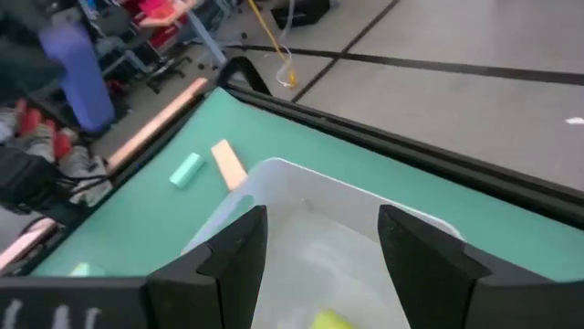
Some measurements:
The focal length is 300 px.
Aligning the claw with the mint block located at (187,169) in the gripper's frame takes 17.9 cm to the left and 11.4 cm down.
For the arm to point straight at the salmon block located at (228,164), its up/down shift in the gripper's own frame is 9.3 cm down.
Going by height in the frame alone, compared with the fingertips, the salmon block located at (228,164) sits higher.
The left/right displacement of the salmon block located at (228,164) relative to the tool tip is 10.5 cm to the left.
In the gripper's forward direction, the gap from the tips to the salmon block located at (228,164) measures 30.3 cm.
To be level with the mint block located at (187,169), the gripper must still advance 33.9 cm.
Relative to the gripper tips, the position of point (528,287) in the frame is lower.
